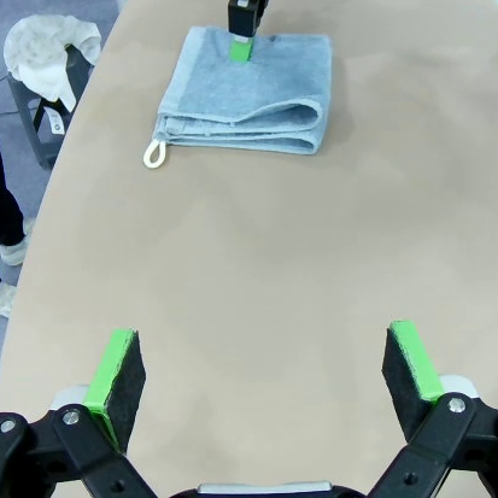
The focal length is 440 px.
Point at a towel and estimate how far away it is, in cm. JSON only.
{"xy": [265, 103], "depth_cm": 46.3}
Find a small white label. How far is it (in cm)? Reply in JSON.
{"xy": [56, 123], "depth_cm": 135.5}
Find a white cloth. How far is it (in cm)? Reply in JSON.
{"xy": [37, 40], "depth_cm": 120.2}
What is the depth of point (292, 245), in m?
0.373
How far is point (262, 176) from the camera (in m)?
0.412
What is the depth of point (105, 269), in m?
0.364
